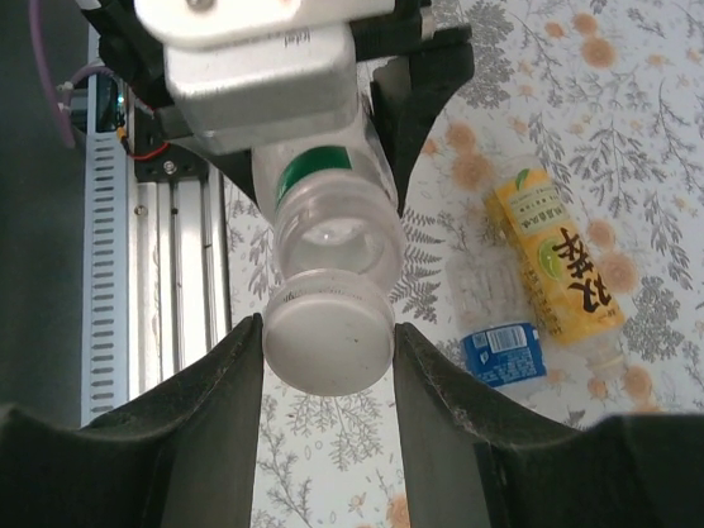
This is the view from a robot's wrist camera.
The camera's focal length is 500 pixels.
Prompt: distance from camera to the surface at column 279, row 334? A rough figure will do.
Response: Approximately 13 centimetres.

Prompt: distance from camera to the white cap at pixel column 324, row 331? A rough figure will do.
Response: Approximately 14 centimetres.

Prompt: distance from camera to the surface at column 419, row 407? A rough figure will do.
Response: Approximately 8 centimetres.

Prompt: distance from camera to the surface at column 112, row 274? A rough figure will do.
Response: Approximately 46 centimetres.

Prompt: distance from camera to the surface at column 410, row 304? A rough figure will do.
Response: Approximately 47 centimetres.

Prompt: distance from camera to the surface at column 17, row 75? A rough figure will do.
Response: Approximately 51 centimetres.

Prompt: I'd like the distance from the camera to the surface at column 370, row 484. A rough figure will do.
Response: Approximately 43 centimetres.

Prompt: What distance separates the surface at column 419, row 407 from the white cap at pixel column 324, row 331? A rough figure will do.
Response: Approximately 6 centimetres.

